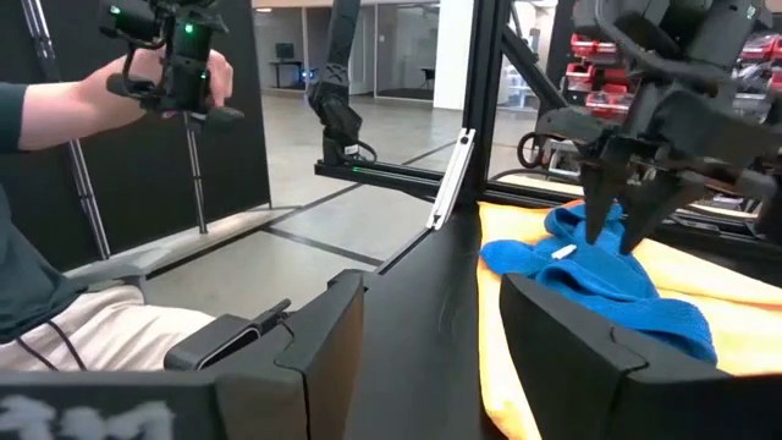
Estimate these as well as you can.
The orange towel @ column 739, row 303 stays put; if you carried the blue towel @ column 584, row 270 there, would you move it right or left across the image?
Answer:
right
In the camera view, which horizontal direction from the small white sewn-in tag @ column 568, row 249 is the gripper in?
Answer:
left
